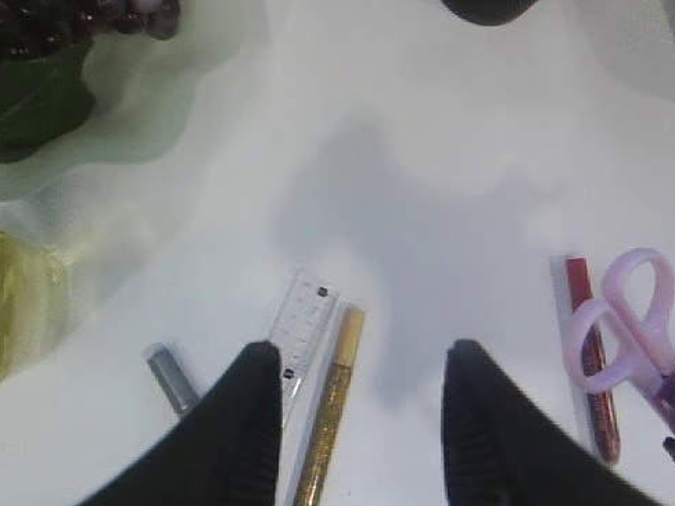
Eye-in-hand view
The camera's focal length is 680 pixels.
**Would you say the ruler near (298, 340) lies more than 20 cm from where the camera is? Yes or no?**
Yes

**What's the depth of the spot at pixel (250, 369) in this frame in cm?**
10.6

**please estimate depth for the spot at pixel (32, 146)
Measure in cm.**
34.0

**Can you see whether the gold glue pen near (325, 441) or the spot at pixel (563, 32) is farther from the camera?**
spot at pixel (563, 32)

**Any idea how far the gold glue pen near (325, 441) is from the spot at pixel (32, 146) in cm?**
21.8

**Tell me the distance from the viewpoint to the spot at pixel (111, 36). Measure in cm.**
37.5

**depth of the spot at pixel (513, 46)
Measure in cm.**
44.2

